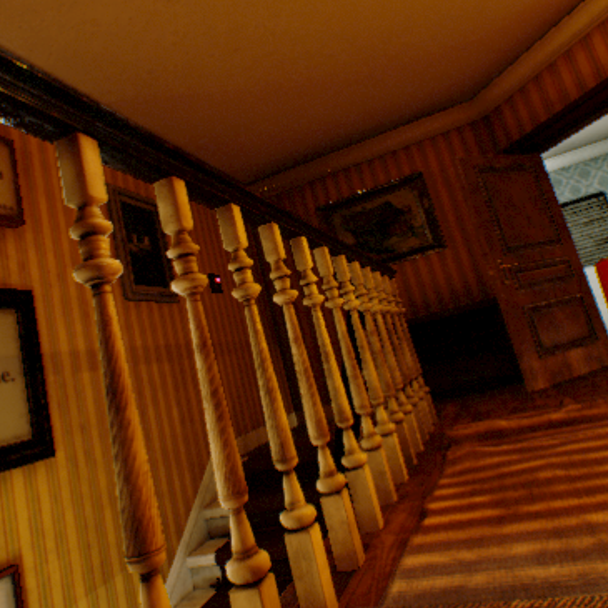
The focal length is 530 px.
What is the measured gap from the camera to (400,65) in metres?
5.01

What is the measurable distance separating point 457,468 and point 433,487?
0.26 metres

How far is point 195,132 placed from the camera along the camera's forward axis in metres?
5.25

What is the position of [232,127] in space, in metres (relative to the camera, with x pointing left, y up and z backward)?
(0.76, 1.86, -5.36)

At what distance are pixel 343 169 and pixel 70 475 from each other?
4879 millimetres

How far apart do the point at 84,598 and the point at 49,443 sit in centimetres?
90

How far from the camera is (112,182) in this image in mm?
4394

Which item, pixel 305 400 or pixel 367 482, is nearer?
pixel 305 400

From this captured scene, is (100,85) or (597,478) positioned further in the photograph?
(100,85)

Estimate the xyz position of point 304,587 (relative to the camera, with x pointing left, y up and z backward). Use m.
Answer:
(0.01, -0.75, -1.53)

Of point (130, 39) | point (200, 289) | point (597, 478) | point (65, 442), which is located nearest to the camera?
point (200, 289)

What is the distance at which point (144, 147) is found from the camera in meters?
1.20

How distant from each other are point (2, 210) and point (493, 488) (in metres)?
3.00

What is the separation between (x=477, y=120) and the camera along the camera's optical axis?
6.30 meters

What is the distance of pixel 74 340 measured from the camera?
11.6ft

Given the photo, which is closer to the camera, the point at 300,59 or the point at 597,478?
the point at 597,478

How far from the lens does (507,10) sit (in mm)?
4550

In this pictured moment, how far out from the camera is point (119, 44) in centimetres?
364

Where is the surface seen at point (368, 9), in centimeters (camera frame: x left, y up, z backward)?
(-50, 233, -401)

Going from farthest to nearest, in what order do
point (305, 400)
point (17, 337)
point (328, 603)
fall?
point (17, 337)
point (305, 400)
point (328, 603)

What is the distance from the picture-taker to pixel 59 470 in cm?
319

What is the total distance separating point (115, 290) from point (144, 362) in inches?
24.0

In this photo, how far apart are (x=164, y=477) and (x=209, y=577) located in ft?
2.56
